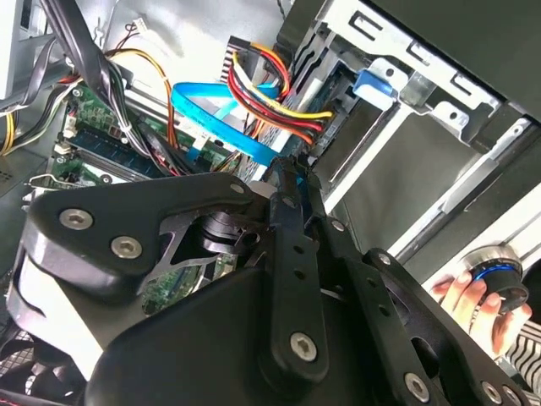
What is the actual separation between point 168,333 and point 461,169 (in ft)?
0.56

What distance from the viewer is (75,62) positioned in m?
0.18

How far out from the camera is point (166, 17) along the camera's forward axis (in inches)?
10.45

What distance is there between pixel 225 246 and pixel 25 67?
191mm

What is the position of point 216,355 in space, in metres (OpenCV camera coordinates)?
(-0.009, 0.028, 0.061)

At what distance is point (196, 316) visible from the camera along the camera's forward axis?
66mm

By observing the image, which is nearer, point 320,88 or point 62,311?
point 62,311

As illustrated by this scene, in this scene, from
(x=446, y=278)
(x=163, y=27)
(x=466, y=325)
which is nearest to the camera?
(x=163, y=27)

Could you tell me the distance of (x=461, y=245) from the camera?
16.5cm

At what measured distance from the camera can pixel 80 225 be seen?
2.69 inches

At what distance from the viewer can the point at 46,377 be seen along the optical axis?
30.6cm

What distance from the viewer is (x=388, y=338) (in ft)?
0.24

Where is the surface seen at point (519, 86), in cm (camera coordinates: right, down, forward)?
(9.3, -4.3, 12.3)

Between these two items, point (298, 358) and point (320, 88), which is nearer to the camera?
point (298, 358)

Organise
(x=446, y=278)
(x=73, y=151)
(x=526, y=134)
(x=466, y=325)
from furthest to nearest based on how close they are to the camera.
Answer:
(x=446, y=278)
(x=466, y=325)
(x=73, y=151)
(x=526, y=134)

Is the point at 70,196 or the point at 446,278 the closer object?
the point at 70,196

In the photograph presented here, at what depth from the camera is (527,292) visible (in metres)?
0.36

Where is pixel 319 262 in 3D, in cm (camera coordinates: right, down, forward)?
(1.7, 2.1, 11.5)

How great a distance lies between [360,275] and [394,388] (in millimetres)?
35

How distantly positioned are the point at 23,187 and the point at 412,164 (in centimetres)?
32.7

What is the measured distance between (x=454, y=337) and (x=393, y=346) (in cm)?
3.1

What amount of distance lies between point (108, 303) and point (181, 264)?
36 mm

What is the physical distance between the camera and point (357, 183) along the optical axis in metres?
0.29
